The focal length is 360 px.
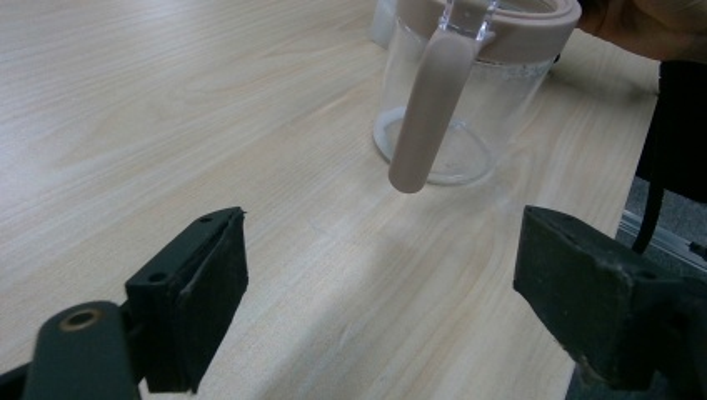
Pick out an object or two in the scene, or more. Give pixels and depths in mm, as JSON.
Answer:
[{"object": "jar", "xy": [467, 125], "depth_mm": 177}]

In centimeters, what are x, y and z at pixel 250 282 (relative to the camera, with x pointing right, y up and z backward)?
(-4.3, -3.5, -15.3)

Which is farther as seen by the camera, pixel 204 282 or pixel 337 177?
pixel 337 177

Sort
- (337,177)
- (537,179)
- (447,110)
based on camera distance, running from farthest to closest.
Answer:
(537,179) > (337,177) > (447,110)

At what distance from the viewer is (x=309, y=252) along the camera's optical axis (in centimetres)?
16.6

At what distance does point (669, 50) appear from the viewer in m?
0.255

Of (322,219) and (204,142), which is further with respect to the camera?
(204,142)

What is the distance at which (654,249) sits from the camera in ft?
3.129

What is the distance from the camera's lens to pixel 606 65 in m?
0.353

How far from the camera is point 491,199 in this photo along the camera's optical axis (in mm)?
204

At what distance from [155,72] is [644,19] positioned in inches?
13.27

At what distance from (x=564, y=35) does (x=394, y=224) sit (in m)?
0.110

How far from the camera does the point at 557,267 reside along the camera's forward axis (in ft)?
0.263

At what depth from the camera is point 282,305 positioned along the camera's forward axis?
5.81 inches

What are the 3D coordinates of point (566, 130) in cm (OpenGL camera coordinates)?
(15.5, 5.1, -26.3)

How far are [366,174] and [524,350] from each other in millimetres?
115

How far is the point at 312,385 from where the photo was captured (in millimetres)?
129

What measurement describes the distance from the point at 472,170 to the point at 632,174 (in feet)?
0.406
